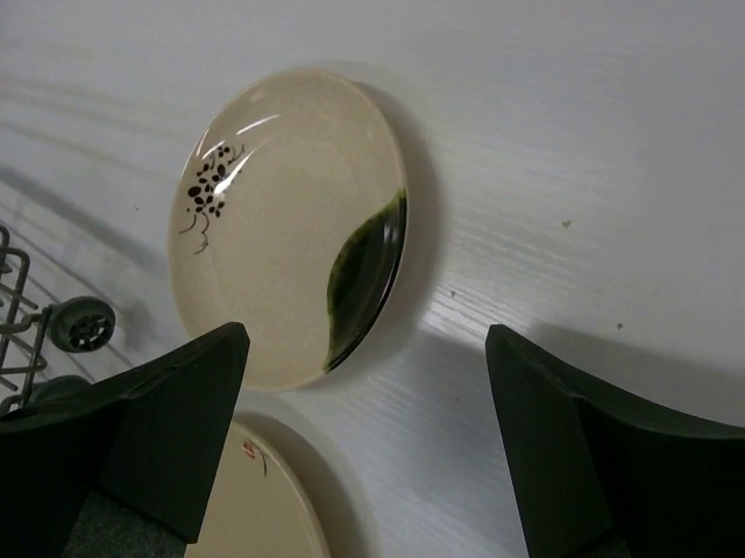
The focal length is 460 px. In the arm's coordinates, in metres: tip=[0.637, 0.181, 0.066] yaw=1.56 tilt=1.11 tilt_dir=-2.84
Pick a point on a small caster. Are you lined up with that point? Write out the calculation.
Small caster: at (82, 322)
Where the gripper would land if it went straight down: (422, 336)
Offset right in the picture ≈ -0.208 m
Offset up in the picture ≈ 0.009 m
Picture right, in the arm's axes = (cos(yaw), sin(yaw)) = (cos(1.56), sin(1.56)) = (0.011, 1.000)
Picture up, in the arm's axes = (-sin(yaw), cos(yaw)) = (-1.000, 0.011)
Move = offset right × picture right + offset up × picture up = -0.208 × (0.011, 1.000) + 0.009 × (-1.000, 0.011) = (-0.011, -0.208) m
New position = tip + move = (0.637, 0.181) + (-0.011, -0.208) = (0.626, -0.027) m
Length of the move = √((-0.011)² + (-0.208)²) = 0.208 m
Lined up (within 0.02 m)? 0.208 ≥ 0.02, so no
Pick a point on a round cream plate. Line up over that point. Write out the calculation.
Round cream plate: at (288, 215)
Where the gripper would land if it went straight down: (422, 336)
Offset right in the picture ≈ -0.073 m
Offset up in the picture ≈ 0.060 m
Picture right, in the arm's axes = (cos(yaw), sin(yaw)) = (cos(1.56), sin(1.56)) = (0.011, 1.000)
Picture up, in the arm's axes = (-sin(yaw), cos(yaw)) = (-1.000, 0.011)
Move = offset right × picture right + offset up × picture up = -0.073 × (0.011, 1.000) + 0.060 × (-1.000, 0.011) = (-0.061, -0.072) m
New position = tip + move = (0.637, 0.181) + (-0.061, -0.072) = (0.576, 0.109) m
Length of the move = √((-0.061)² + (-0.072)²) = 0.094 m
Lined up to begin with (within 0.02 m)? 0.094 ≥ 0.02, so no
